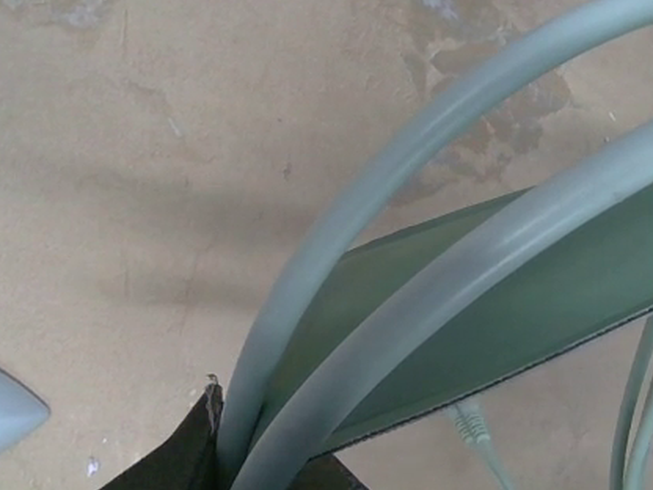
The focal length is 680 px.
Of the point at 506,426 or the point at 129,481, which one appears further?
the point at 506,426

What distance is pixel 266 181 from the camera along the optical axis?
0.302 meters

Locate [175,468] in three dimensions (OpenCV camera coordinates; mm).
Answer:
(-22, 32, 95)

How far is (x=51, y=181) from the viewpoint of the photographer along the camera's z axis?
0.268 m

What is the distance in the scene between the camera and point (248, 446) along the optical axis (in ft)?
0.333

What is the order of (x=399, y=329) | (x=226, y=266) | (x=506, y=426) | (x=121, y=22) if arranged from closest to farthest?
(x=399, y=329) → (x=121, y=22) → (x=226, y=266) → (x=506, y=426)

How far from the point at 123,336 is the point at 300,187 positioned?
0.337ft

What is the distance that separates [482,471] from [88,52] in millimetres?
286

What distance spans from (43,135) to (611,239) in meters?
0.231

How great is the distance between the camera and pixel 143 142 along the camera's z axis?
0.921ft

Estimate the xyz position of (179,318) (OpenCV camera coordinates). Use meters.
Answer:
(-0.065, 0.032, 0.294)

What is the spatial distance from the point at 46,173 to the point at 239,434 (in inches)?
7.96

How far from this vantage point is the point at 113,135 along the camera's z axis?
0.276 metres

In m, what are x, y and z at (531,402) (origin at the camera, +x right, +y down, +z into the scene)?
(0.112, 0.087, 0.372)

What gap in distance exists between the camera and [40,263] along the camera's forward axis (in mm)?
269

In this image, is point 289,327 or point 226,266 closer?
point 289,327

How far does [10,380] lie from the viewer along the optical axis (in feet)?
0.867

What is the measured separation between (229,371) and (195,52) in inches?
5.51

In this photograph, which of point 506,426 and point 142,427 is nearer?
point 142,427

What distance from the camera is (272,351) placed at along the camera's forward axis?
0.099 m

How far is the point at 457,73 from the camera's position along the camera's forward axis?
334 millimetres

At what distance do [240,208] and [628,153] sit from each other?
0.231m

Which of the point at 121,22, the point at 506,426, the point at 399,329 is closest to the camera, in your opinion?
the point at 399,329
